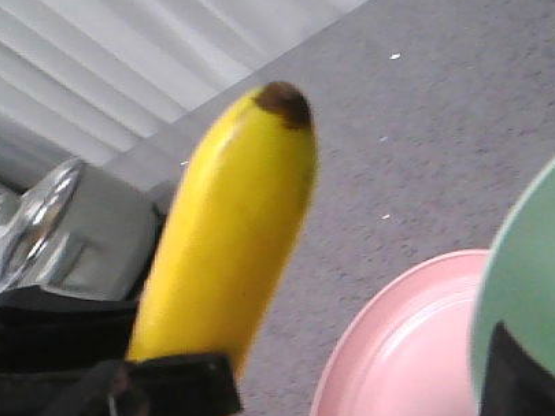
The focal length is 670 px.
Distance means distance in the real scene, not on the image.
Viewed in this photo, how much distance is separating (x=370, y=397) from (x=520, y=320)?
0.589ft

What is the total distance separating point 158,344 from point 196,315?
1.7 centimetres

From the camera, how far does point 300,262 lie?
0.623 meters

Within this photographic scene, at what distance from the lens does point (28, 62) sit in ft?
3.848

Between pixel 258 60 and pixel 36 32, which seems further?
pixel 36 32

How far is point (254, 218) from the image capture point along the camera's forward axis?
0.178 m

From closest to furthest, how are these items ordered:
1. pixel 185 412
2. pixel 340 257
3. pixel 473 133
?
pixel 185 412 → pixel 473 133 → pixel 340 257

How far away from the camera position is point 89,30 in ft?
3.460

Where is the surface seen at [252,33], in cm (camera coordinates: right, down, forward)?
(-3.5, -24.6, 95.9)

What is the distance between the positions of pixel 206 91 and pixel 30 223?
36.1 cm

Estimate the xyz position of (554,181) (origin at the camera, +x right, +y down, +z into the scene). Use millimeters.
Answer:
(122, -12, 296)

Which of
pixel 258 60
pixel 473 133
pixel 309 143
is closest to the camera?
pixel 309 143

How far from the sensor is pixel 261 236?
182 millimetres

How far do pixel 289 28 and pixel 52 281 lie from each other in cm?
45.4

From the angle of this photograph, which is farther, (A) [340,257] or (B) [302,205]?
(A) [340,257]

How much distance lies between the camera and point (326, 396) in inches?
17.74

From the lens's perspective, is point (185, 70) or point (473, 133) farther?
point (185, 70)

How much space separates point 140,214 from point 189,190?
2.550ft

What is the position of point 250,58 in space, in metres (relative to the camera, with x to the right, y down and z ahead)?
(-0.040, -0.222, 1.006)

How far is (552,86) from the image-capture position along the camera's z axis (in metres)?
0.483

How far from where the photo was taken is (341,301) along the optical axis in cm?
53.9

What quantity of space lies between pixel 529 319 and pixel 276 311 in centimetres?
34.1

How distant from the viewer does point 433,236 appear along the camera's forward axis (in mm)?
494
